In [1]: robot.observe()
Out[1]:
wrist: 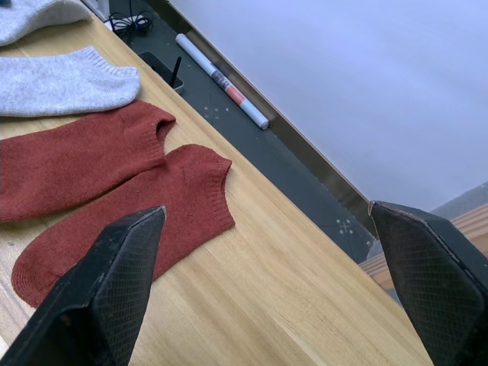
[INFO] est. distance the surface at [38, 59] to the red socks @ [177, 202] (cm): 22
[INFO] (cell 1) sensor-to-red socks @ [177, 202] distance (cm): 27
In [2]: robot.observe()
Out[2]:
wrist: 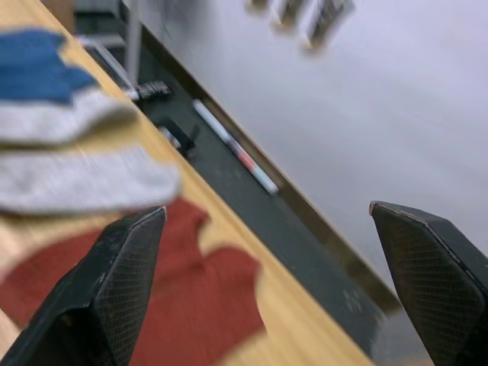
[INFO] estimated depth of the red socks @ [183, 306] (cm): 26
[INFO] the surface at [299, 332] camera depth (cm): 28
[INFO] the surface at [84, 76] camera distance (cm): 42
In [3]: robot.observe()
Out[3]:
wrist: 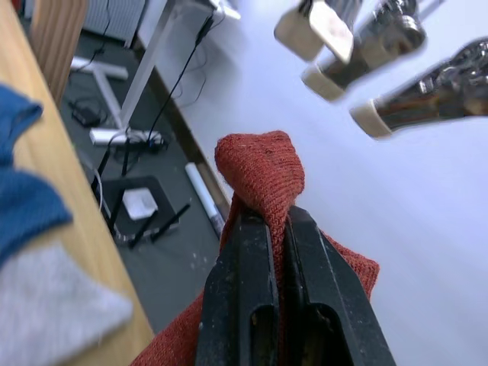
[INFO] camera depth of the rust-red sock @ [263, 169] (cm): 9
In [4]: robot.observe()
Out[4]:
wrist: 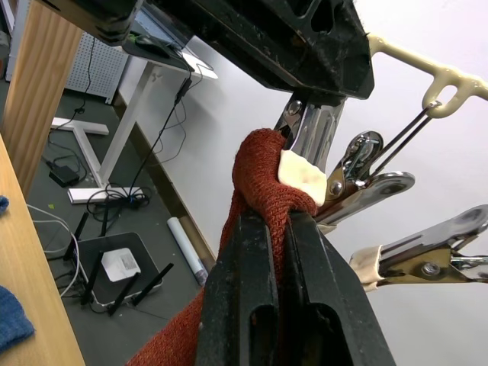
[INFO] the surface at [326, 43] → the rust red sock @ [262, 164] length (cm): 4
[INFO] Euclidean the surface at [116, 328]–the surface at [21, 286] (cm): 77
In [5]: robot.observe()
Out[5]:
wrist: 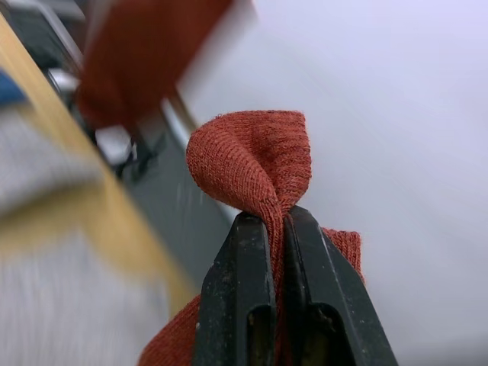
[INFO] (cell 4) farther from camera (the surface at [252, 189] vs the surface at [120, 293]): surface at [120, 293]
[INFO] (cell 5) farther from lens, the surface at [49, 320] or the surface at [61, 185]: surface at [61, 185]
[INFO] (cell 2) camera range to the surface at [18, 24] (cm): 46
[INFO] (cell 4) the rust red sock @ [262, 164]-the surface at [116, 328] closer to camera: rust red sock @ [262, 164]
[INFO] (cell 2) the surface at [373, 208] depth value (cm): 11
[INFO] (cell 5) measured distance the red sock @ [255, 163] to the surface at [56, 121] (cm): 22
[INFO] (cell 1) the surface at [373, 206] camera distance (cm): 10
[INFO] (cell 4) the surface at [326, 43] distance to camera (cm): 8
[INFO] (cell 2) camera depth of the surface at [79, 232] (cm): 28
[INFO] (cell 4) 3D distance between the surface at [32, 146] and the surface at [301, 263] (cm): 44
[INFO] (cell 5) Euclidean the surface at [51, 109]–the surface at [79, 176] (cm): 8
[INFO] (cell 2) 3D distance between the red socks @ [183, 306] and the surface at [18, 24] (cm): 50
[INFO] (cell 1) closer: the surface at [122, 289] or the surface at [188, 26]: surface at [122, 289]
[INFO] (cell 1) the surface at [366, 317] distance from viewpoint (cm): 27
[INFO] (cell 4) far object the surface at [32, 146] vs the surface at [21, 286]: surface at [32, 146]
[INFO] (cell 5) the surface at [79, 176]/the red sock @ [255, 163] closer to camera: red sock @ [255, 163]
